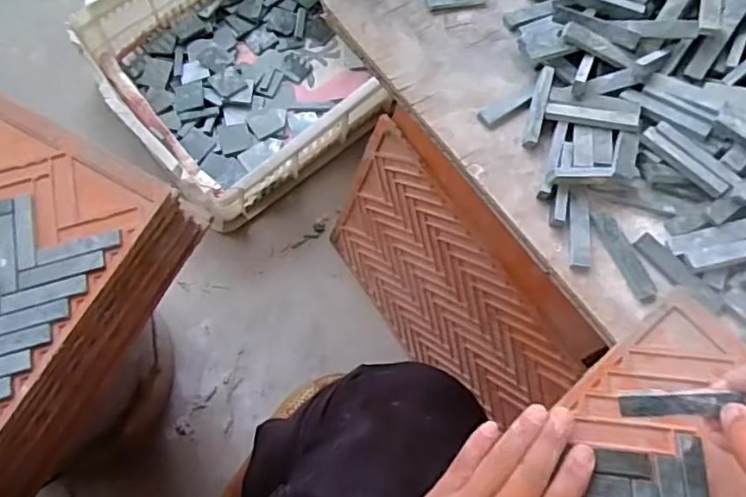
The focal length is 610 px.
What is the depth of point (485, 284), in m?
0.685
